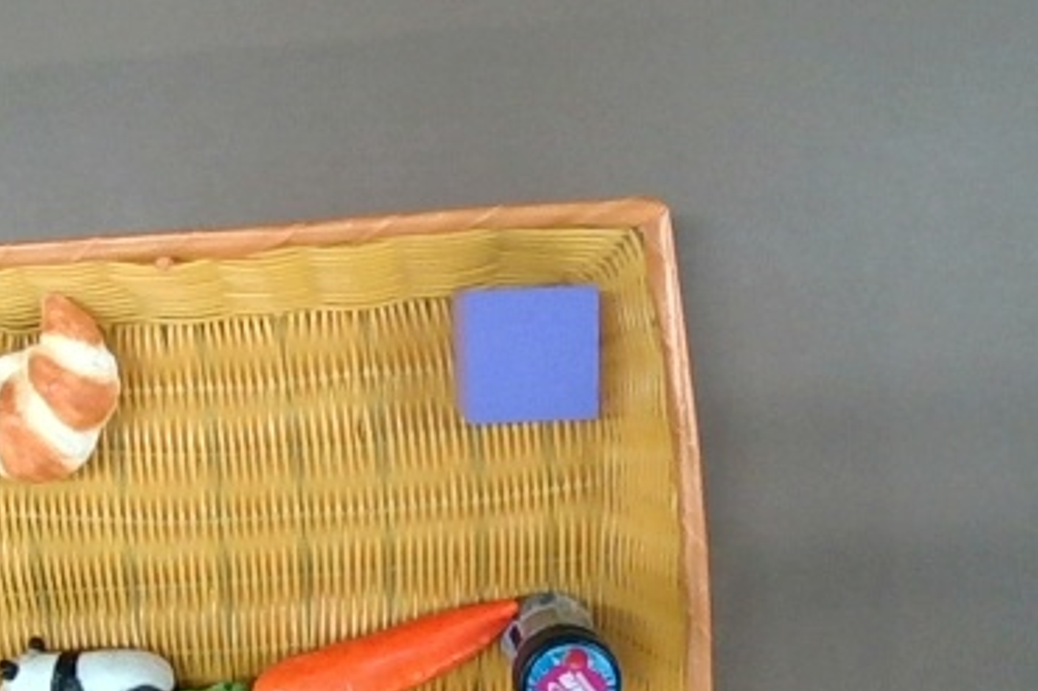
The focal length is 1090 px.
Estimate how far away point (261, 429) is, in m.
0.560
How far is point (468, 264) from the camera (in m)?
0.518
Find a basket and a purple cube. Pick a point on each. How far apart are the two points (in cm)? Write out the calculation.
Basket: pixel (292, 490), depth ~ 56.3 cm
Purple cube: pixel (527, 339), depth ~ 49.0 cm
Offset across the image ~ 13.2 cm
Depth offset = 56.3 - 49.0 = 7.3 cm
Straight-line distance = sqrt(offset across the image**2 + depth offset**2) = sqrt(13.2**2 + 7.3**2) = 15.1 cm
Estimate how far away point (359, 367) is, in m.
0.555
